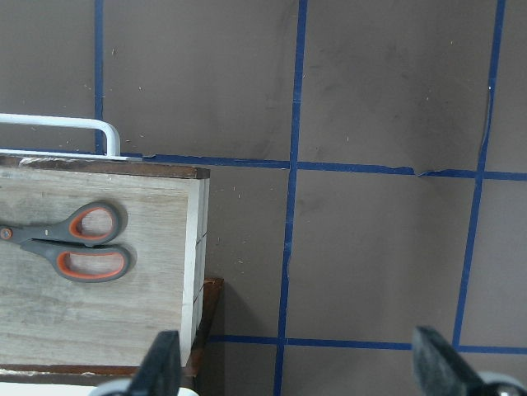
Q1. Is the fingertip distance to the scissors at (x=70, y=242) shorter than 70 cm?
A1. Yes.

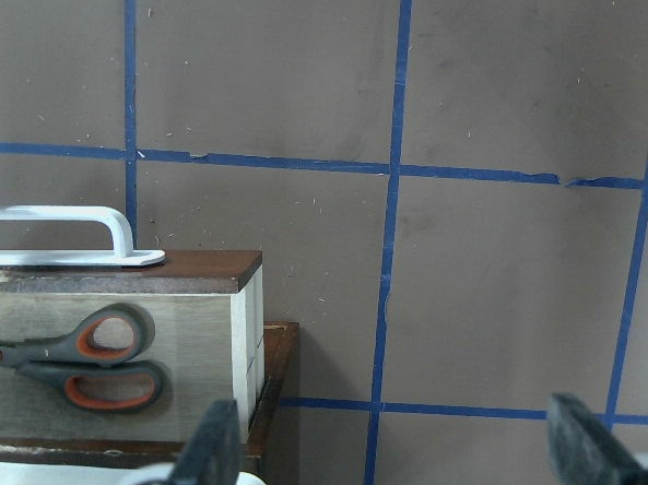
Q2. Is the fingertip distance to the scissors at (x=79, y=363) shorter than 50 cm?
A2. Yes.

